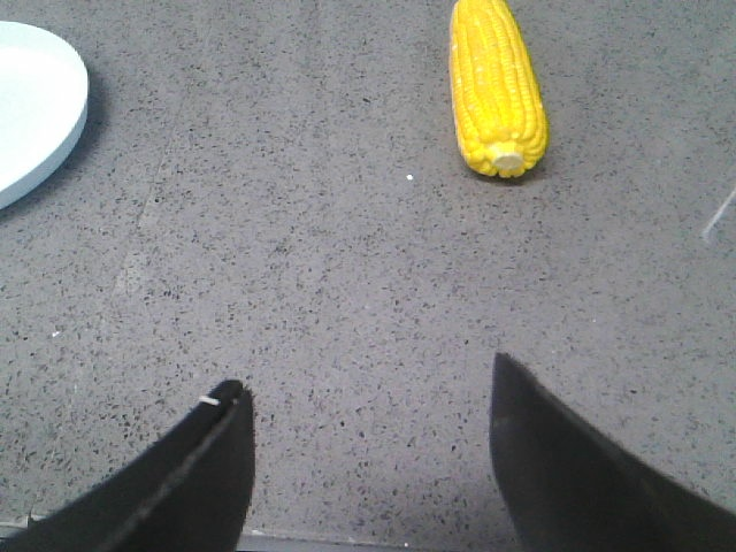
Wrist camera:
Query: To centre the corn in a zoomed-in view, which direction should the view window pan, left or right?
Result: Right
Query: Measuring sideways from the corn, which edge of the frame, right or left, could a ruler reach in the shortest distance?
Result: Right
